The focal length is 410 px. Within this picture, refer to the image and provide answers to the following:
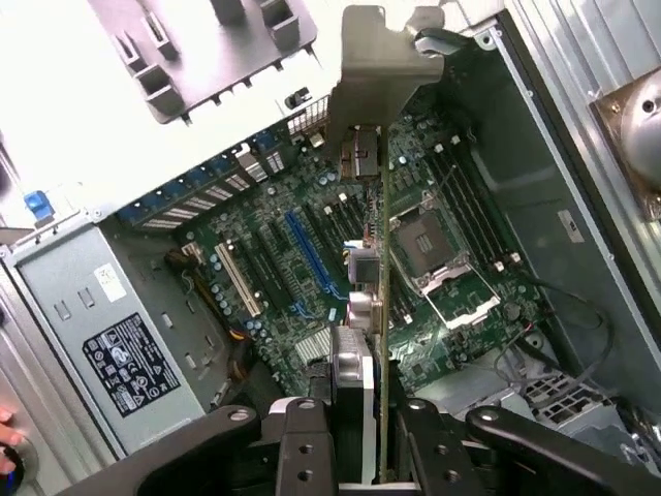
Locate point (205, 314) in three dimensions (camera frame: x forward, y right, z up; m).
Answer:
(0.413, -0.126, -0.063)

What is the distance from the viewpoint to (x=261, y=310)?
44.2cm

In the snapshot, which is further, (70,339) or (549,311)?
(549,311)

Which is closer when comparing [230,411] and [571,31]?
[230,411]

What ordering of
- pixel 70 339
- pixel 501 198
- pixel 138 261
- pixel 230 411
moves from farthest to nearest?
pixel 501 198 > pixel 138 261 > pixel 70 339 > pixel 230 411

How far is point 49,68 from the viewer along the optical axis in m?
0.449

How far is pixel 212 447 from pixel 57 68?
519 mm

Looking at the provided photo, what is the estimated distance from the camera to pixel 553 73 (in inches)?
18.54

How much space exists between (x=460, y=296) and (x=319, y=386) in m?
0.357

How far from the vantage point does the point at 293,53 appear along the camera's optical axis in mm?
457

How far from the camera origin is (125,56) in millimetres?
423

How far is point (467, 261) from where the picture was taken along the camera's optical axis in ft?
1.460

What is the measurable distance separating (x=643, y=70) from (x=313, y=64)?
0.387 m

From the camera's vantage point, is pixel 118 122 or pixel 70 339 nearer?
pixel 70 339

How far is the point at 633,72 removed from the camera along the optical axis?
47.2cm

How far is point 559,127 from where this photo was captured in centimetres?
30.1

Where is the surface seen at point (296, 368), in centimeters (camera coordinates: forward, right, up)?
(44.8, -3.6, -12.7)

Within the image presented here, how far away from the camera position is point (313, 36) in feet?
1.489

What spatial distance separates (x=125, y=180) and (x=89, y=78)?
9.76 inches

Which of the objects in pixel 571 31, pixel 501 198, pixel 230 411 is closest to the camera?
pixel 230 411

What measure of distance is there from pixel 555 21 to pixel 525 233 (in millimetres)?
256

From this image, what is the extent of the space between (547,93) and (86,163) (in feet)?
1.518

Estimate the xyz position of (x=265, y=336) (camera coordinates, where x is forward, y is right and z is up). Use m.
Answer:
(0.447, -0.070, -0.091)
